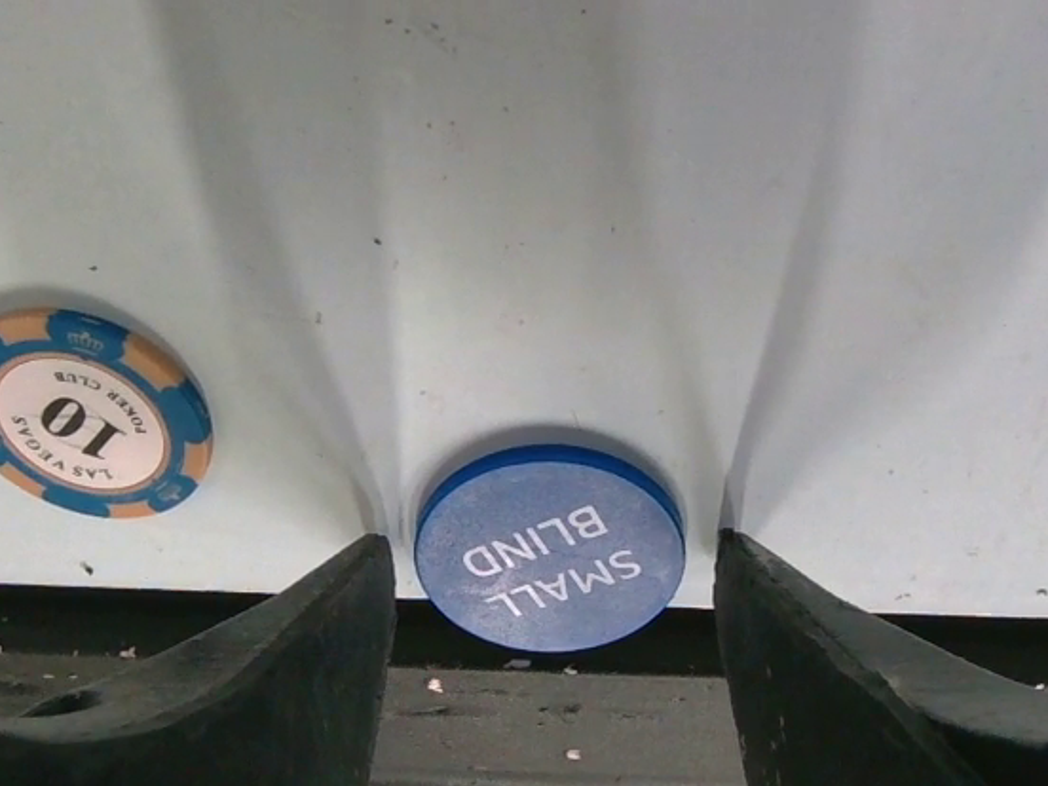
For my lab report, what is the width of the blue button at (547, 526)? (Unit: inches) Just the number.

1.8

How far into the scene is the blue button at (547, 526), counting from the camera? (Unit: inches) Just the number.

5.5

